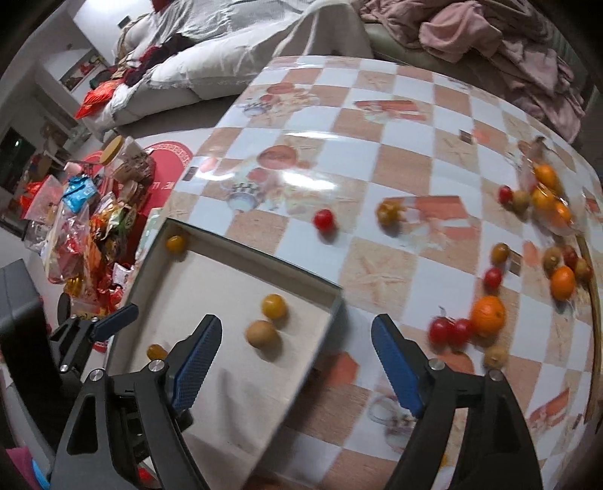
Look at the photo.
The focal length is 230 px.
Question: Reading the scene left to right like a line of text, which comes first, the small round yellow fruit seen at (273,305) or the orange-yellow fruit seen at (488,313)?
Answer: the small round yellow fruit

Question: If a visual-servo error is the small round yellow fruit seen at (273,305)'s pixel position minus the orange-yellow fruit seen at (488,313)'s, does the x part of that error point right or left?
Answer: left

